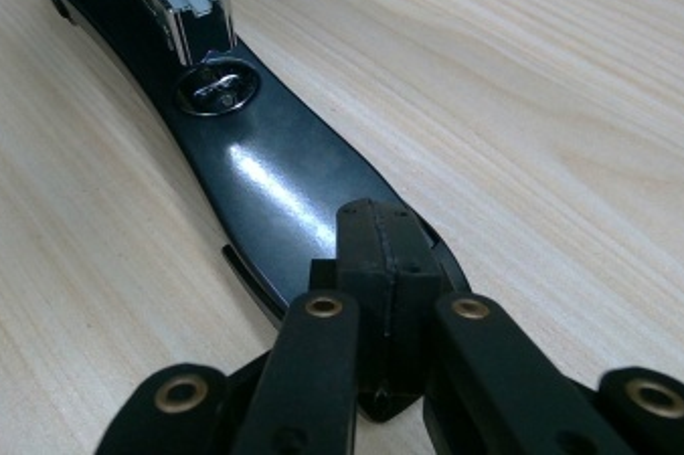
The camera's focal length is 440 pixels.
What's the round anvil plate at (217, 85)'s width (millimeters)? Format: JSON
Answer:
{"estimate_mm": 25}
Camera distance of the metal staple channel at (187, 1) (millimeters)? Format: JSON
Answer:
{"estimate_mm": 121}
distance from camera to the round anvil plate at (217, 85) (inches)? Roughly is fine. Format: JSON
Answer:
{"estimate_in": 6}
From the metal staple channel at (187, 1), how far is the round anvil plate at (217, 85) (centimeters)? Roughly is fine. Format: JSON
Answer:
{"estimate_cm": 3}
